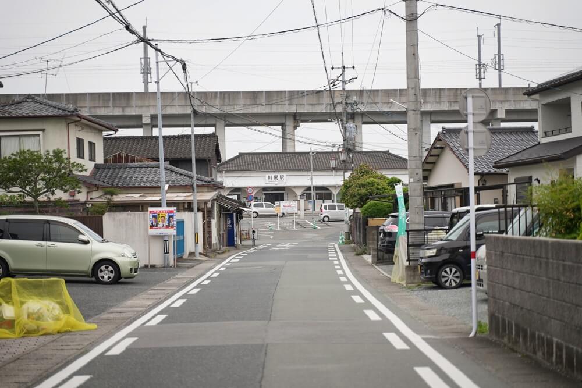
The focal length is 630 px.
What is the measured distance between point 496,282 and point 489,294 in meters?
0.33

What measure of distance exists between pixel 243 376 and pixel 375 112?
52.5m

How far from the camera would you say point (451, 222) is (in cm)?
1786

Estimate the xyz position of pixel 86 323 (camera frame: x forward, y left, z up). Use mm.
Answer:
(10211, 3304, -2087)

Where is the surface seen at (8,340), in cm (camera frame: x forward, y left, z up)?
(891, 398, -206)

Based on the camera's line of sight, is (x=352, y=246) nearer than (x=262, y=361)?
No

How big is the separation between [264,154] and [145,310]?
2267 inches

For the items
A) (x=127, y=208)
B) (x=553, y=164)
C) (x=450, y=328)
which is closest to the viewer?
(x=450, y=328)

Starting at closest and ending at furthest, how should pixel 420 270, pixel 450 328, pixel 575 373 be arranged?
pixel 575 373 → pixel 450 328 → pixel 420 270

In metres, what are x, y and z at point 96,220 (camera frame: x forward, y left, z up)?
(24.09, 7.42, -1.00)

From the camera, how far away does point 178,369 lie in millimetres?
6613

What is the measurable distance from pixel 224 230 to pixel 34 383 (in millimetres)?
33053

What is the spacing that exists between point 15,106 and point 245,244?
17.9m

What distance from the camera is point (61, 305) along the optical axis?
982 cm

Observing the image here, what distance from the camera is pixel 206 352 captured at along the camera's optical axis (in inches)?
295

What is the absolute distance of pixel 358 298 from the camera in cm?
1317

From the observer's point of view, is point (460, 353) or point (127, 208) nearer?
point (460, 353)

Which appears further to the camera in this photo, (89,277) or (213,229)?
(213,229)

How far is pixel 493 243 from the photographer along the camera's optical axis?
26.5ft

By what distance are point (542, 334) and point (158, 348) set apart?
14.7ft

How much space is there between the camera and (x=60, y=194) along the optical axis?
97.8ft

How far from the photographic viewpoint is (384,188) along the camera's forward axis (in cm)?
3616

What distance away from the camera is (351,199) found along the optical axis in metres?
36.9
